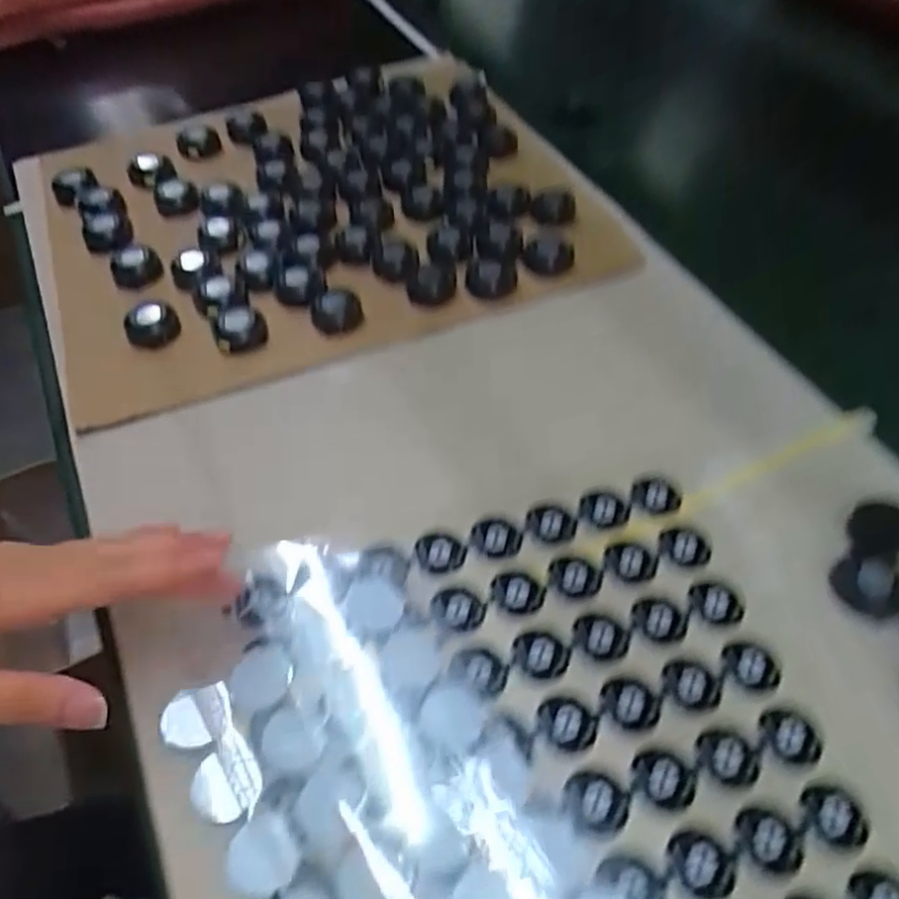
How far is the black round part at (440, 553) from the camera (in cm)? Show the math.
Opposite edges: (414, 552), (467, 552)
Real span ≈ 2.4 cm
Span in the image = 467 - 414 = 53 px
Focal length ≈ 700 px
Distance from the camera = focal length · real span / span in the image = 700 · 2.4 / 53 = 31.7 cm
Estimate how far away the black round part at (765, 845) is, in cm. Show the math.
Opposite edges: (741, 842), (802, 842)
Real span ≈ 2.2 cm
Span in the image = 802 - 741 = 61 px
Distance from the camera = focal length · real span / span in the image = 700 · 2.2 / 61 = 25.2 cm
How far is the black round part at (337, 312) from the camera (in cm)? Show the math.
Opposite edges: (310, 311), (363, 312)
Real span ≈ 3.1 cm
Span in the image = √((363 - 310)² + (312 - 311)²) = 53 px
Distance from the camera = focal length · real span / span in the image = 700 · 3.1 / 53 = 40.9 cm
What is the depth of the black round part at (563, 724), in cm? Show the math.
Opposite edges: (537, 722), (597, 722)
Real span ≈ 2.4 cm
Span in the image = 597 - 537 = 60 px
Distance from the camera = focal length · real span / span in the image = 700 · 2.4 / 60 = 28.0 cm
